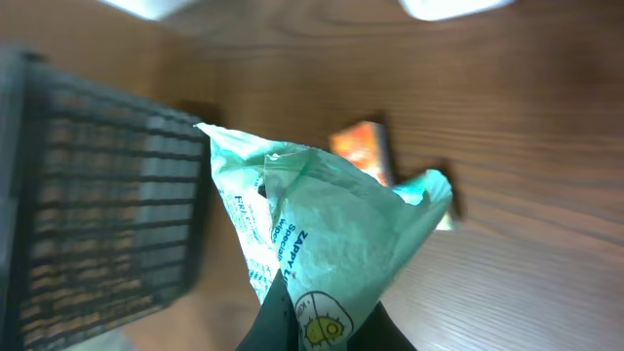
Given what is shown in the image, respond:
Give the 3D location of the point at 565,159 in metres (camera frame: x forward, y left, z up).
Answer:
(0.242, -0.198, 0.011)

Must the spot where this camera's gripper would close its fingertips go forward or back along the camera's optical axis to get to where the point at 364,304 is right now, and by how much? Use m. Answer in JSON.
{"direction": "back", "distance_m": 0.032}

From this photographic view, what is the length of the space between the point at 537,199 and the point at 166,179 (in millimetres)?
460

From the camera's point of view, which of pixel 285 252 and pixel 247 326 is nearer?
pixel 285 252

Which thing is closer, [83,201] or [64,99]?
[64,99]

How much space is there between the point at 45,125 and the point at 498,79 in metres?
0.467

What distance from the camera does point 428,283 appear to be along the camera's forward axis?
30.5 cm

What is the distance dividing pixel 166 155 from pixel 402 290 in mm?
371

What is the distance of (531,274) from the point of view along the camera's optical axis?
25.1 centimetres

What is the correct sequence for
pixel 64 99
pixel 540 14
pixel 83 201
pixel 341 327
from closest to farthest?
pixel 341 327, pixel 540 14, pixel 64 99, pixel 83 201

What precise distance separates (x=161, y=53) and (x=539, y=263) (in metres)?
0.818

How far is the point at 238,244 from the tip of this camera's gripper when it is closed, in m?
0.429

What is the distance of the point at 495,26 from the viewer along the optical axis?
0.922 ft

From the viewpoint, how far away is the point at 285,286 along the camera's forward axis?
76mm

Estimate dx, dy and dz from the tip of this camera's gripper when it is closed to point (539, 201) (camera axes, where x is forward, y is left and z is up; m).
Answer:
(0.156, -0.185, 0.013)

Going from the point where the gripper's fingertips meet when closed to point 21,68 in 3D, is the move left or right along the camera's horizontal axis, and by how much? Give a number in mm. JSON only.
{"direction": "left", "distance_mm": 302}

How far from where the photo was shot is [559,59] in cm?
24.9

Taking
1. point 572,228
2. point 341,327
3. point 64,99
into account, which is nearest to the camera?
point 341,327

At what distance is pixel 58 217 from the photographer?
37.5cm

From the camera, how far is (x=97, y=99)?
1.297 feet

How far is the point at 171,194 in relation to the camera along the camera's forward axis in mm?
489

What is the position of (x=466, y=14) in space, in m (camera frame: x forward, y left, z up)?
(0.298, -0.150, 0.152)

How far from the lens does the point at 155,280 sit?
1.644 feet

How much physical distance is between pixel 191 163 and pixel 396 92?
0.336 metres

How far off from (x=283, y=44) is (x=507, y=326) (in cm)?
42.9

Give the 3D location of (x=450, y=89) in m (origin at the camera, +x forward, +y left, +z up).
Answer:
(0.303, -0.137, 0.082)
